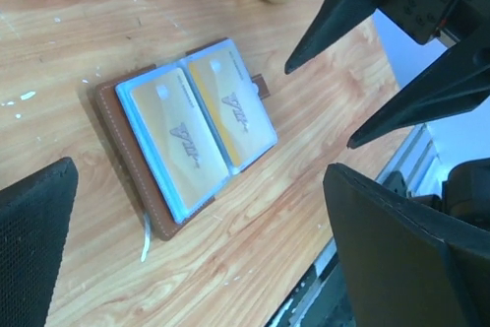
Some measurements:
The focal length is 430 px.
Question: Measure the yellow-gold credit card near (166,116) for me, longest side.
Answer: 93 mm

